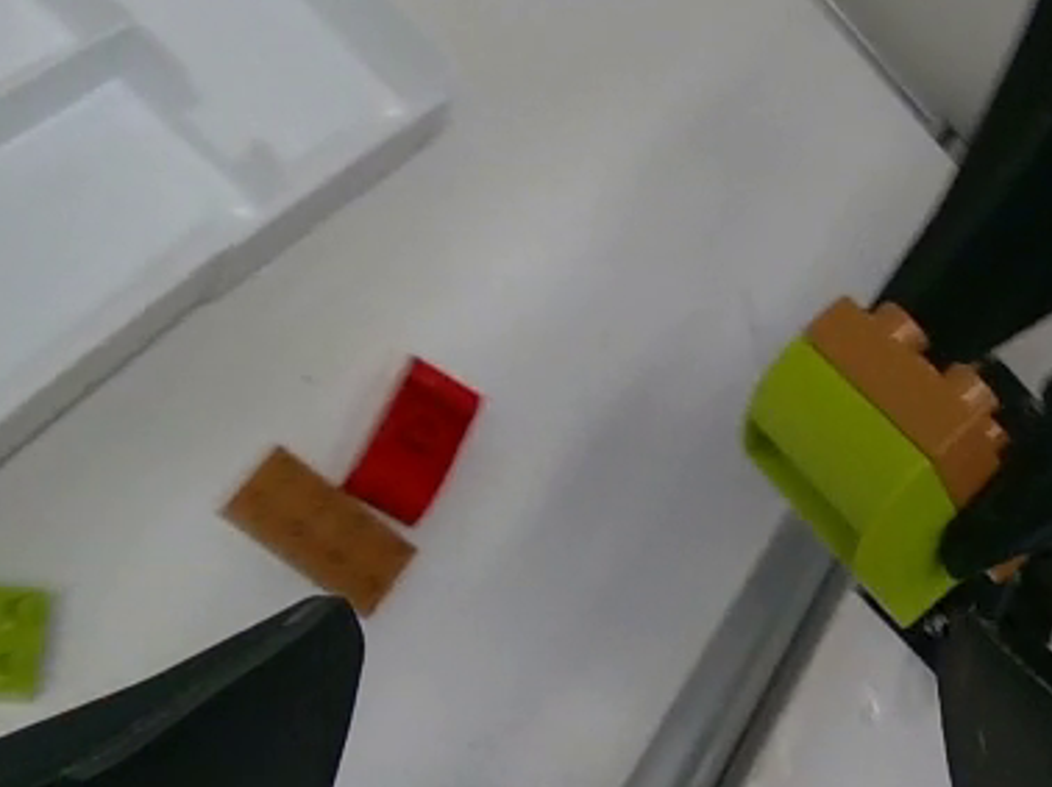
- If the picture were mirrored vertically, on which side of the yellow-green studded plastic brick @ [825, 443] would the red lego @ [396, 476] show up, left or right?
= left
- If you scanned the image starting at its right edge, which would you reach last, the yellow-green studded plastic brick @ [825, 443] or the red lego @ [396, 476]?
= the red lego
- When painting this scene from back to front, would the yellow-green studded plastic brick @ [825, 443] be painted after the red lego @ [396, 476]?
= yes
